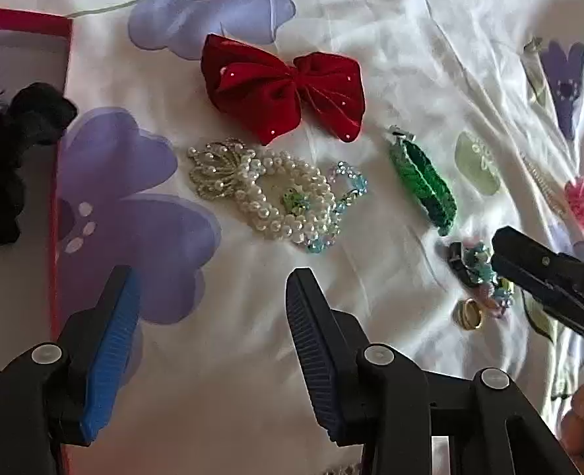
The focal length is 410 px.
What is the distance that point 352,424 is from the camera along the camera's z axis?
0.240ft

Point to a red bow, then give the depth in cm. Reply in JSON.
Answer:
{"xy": [284, 96], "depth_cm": 25.4}

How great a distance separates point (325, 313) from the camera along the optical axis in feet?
0.33

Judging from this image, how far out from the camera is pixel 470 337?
0.27m

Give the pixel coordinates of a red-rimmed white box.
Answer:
(63, 136)

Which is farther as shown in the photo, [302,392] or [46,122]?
[302,392]

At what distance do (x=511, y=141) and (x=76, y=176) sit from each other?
1.363 feet

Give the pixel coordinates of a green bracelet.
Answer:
(423, 179)

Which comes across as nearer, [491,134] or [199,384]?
[199,384]

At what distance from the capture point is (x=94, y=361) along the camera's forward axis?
0.07 m

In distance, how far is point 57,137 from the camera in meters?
0.14

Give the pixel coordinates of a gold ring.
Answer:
(469,314)

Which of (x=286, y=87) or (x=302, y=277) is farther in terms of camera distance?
(x=286, y=87)

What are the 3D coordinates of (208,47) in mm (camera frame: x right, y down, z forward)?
(-51, -121, 234)

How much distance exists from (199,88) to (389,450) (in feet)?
0.79

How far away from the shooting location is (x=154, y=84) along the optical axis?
9.16 inches

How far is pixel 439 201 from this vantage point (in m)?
0.29

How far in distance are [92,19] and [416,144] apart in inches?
10.41

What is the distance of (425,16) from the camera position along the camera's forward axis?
417mm

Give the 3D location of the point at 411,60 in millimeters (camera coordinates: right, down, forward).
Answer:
(124, -166, 361)

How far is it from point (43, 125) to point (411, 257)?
229mm
